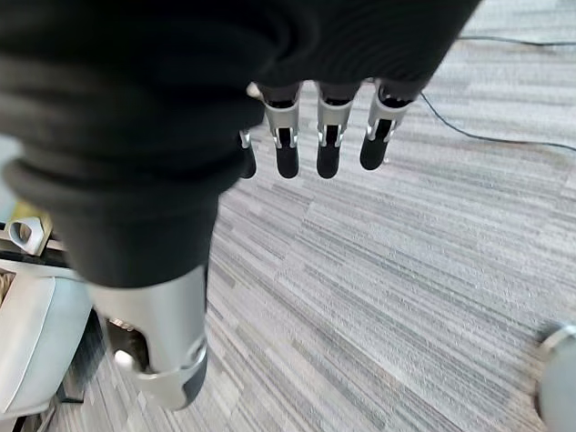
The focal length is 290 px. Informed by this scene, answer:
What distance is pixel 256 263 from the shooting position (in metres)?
0.912

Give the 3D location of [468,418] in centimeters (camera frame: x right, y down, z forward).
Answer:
(31.8, 35.8, 49.8)

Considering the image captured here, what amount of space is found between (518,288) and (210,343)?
2.729 ft

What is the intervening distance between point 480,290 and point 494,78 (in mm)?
476

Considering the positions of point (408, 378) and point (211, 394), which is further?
point (211, 394)

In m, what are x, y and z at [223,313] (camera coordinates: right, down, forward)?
(-0.215, 0.325, 0.926)

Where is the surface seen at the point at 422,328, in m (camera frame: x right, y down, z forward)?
(0.276, 0.232, 0.588)

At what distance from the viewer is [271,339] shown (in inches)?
30.99

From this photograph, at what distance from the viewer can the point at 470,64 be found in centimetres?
71.8

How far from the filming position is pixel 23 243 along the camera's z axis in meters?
0.920

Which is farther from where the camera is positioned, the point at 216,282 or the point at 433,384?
the point at 216,282

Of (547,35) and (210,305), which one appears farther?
(210,305)

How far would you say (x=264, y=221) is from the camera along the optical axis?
95.0cm

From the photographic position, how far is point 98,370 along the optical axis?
1.271 meters

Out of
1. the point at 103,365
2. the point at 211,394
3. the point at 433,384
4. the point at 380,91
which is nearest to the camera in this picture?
the point at 380,91

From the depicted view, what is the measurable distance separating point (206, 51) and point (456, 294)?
66.4cm

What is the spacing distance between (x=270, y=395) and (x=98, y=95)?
2.796 ft

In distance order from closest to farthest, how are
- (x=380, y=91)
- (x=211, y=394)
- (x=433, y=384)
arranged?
(x=380, y=91)
(x=433, y=384)
(x=211, y=394)

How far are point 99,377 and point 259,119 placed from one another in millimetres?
1666

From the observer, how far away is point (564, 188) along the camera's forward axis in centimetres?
54.3

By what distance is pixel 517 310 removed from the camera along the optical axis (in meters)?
0.518

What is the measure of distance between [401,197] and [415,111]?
0.237 meters

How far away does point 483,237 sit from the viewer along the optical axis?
0.588 metres
